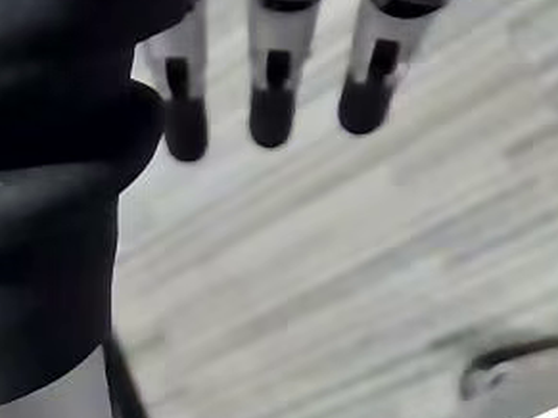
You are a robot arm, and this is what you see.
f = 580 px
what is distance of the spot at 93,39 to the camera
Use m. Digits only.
0.042

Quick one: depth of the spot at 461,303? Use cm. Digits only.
57.9

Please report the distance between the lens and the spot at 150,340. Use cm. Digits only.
71.6

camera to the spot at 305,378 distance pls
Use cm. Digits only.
63.1

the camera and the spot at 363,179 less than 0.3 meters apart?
no

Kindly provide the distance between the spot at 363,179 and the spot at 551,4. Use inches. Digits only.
9.8

